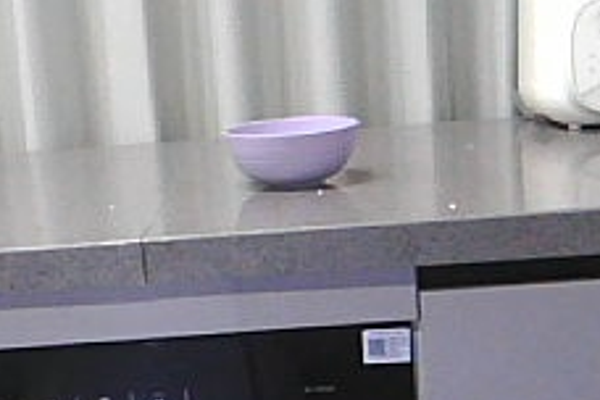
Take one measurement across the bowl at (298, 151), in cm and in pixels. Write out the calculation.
Real span ≈ 11.4 cm
Endpoints: (232, 151), (351, 151)
Apparent span = 351 - 232 = 119 px
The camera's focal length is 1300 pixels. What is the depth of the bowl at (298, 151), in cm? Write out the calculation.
Depth = focal length · real span / apparent span = 1300 · 11.4 / 119 = 124.5 cm
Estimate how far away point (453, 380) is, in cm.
110.3
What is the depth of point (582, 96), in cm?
149.3
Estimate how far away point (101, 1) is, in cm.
169.8
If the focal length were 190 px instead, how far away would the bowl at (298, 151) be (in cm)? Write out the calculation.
Depth = focal length · real span / apparent span = 190 · 11.4 / 119 = 18.2 cm
